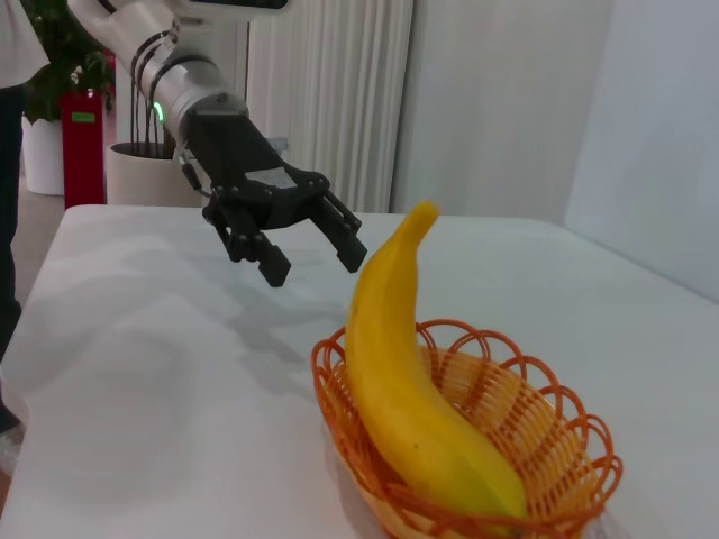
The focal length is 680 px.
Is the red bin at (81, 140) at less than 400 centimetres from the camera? yes
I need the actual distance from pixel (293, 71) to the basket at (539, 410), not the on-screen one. about 1576 millimetres
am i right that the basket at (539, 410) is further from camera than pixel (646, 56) no
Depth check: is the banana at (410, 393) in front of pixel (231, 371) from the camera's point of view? yes
